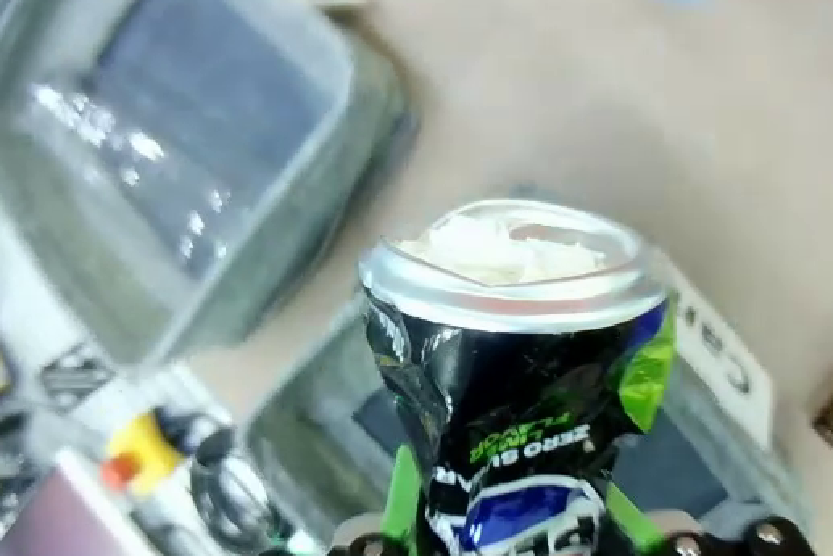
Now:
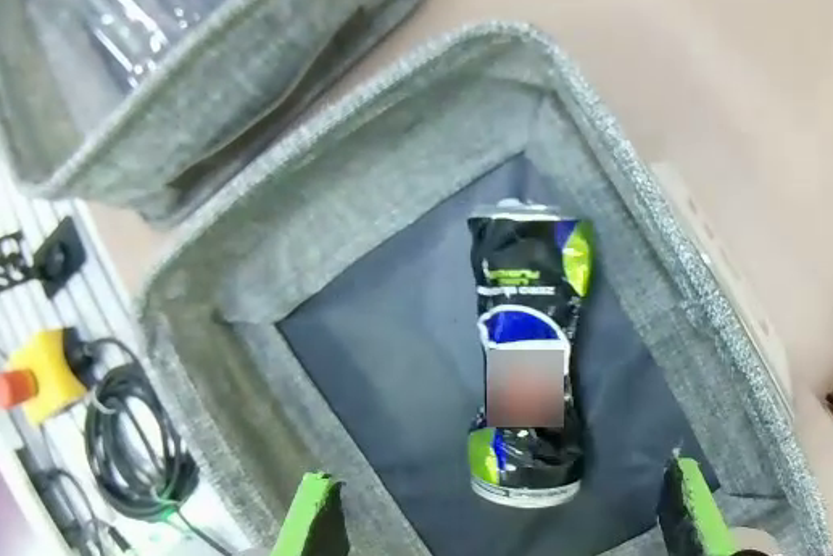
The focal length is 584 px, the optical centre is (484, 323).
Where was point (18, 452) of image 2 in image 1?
[131, 515]
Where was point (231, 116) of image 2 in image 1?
[280, 279]
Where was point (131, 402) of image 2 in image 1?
[230, 462]
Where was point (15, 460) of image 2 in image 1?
[129, 522]
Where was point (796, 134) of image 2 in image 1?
[768, 197]
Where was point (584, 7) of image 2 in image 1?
[561, 111]
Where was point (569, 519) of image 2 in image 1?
hidden
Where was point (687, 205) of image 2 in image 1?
[674, 280]
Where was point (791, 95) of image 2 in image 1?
[761, 161]
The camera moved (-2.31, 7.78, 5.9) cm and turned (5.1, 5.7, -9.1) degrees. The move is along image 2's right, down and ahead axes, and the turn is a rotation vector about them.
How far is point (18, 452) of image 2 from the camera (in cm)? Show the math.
Match in image 1: (131, 515)
Lens distortion: too large to triangulate
Estimated depth: about 52.4 cm
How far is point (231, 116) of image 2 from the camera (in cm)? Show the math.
Match in image 1: (280, 279)
Lens distortion: too large to triangulate
Estimated depth: about 24.5 cm
